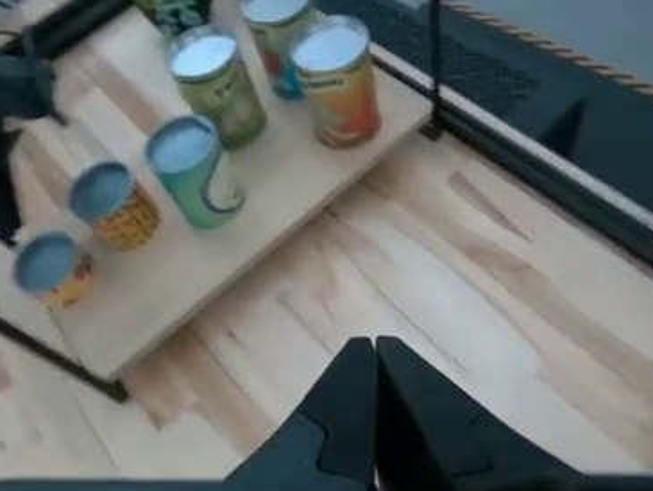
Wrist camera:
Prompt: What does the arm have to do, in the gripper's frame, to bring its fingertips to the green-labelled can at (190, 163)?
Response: 4.6 inches to the left; 1.4 inches down; 15.4 inches forward

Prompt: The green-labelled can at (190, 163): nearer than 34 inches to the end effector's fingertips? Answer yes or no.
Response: yes

